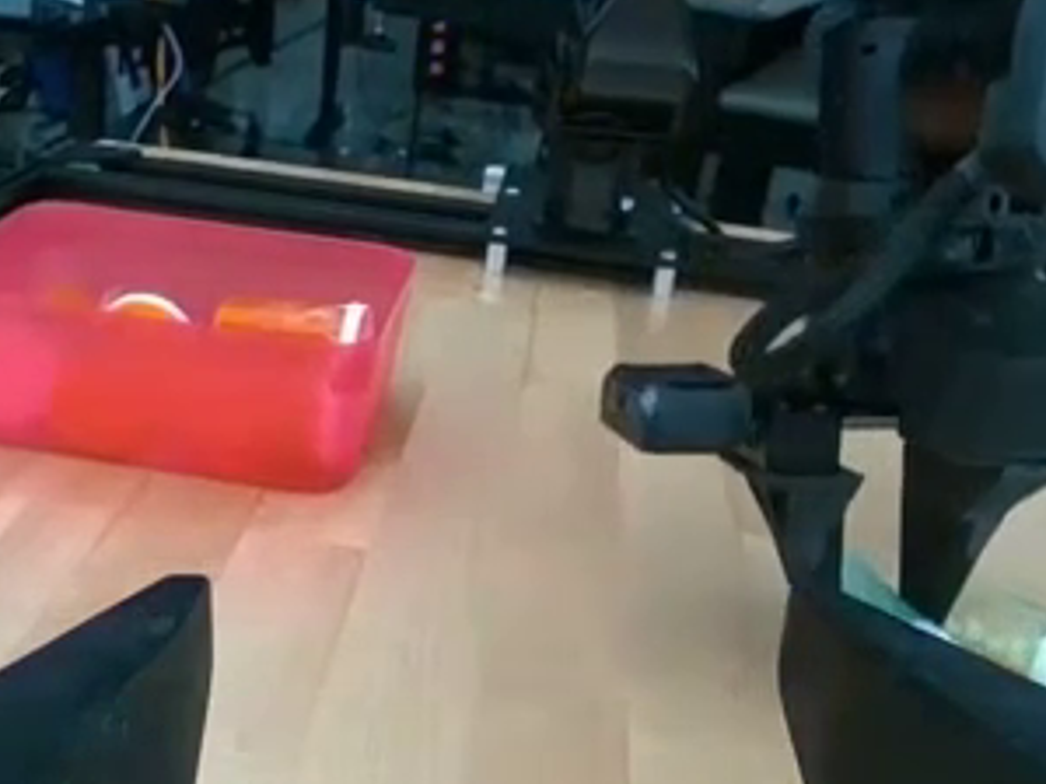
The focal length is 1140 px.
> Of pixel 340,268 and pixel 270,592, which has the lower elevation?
Pixel 270,592.
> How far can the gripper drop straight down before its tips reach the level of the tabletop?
Roughly 16.3 centimetres.
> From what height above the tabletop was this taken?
Roughly 23.0 centimetres.
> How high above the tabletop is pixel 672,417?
Roughly 8.7 centimetres.
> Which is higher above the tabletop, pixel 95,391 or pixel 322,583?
Pixel 95,391.
